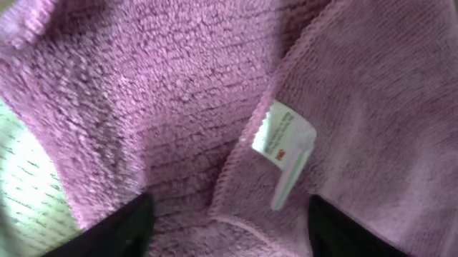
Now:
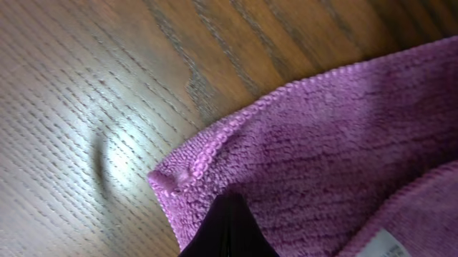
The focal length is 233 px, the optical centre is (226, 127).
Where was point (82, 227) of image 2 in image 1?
out of view
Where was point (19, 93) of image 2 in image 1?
out of view
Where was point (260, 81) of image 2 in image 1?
out of view
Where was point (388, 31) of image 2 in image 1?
out of view
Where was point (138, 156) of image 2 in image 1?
out of view
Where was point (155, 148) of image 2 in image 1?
out of view
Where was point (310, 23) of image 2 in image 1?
out of view
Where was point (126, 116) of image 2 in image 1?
out of view
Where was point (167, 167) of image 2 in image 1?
out of view
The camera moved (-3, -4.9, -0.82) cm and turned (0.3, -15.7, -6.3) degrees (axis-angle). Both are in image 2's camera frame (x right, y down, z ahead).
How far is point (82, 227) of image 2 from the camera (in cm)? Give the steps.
Same point in image 1: out of view, so can't triangulate
Estimated depth ≈ 10.9 cm
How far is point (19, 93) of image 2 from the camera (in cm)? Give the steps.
Same point in image 1: out of view, so can't triangulate
Estimated depth ≈ 9.7 cm
